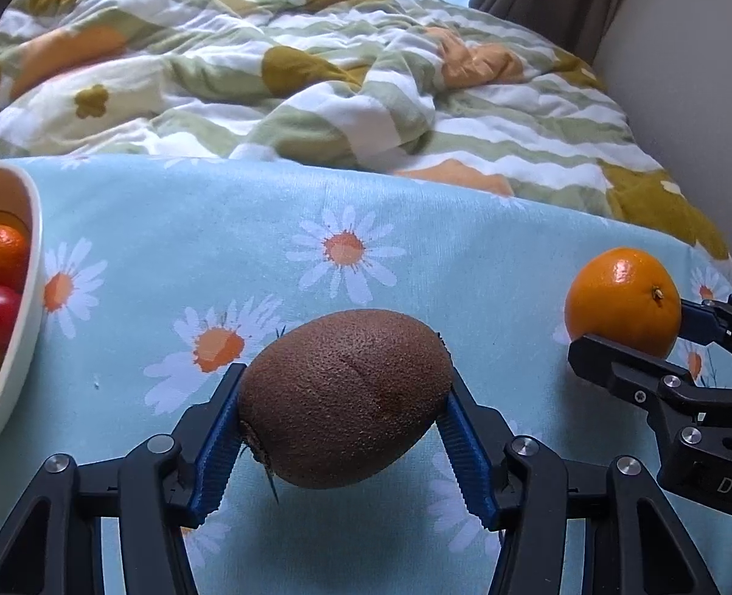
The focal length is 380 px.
Q1. distance camera the spot at (382, 371)
(A) 9.6 cm
(B) 17.9 cm
A1. A

Q2. distance camera the spot at (571, 447)
(A) 41.9 cm
(B) 14.9 cm
(C) 8.9 cm
(D) 25.0 cm
A2. B

Q3. distance camera the daisy-print table at (408, 221)
(A) 10.0 cm
(B) 19.4 cm
A3. B

Q4. distance camera the spot at (56, 360)
(A) 7.6 cm
(B) 13.1 cm
A4. B

